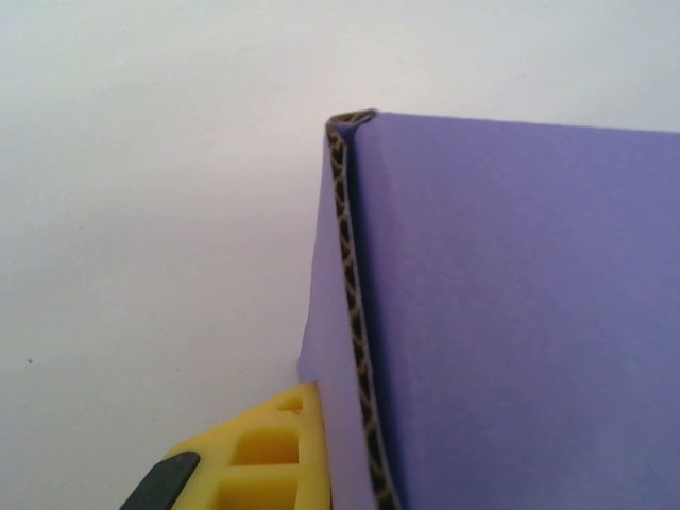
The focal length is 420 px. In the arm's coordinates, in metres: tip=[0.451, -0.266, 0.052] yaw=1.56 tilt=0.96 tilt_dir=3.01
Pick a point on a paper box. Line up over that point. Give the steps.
Paper box: pixel (494, 305)
Spot straight below the gripper: (344, 409)
Error right in the picture ≈ 0.016 m
Error up in the picture ≈ 0.009 m
Picture right, in the arm's axes = (cos(yaw), sin(yaw)) = (cos(1.56), sin(1.56)) = (0.011, 1.000)
Picture up, in the arm's axes = (-sin(yaw), cos(yaw)) = (-1.000, 0.011)
Move = error right × picture right + error up × picture up = 0.016 × (0.011, 1.000) + 0.009 × (-1.000, 0.011) = (-0.009, 0.016) m
Goal = tip + move = (0.451, -0.266) + (-0.009, 0.016) = (0.442, -0.250) m
Length of the move = √((-0.009)² + 0.016²) = 0.018 m
Lined up already (within 0.02 m)? 0.018 < 0.02, so yes
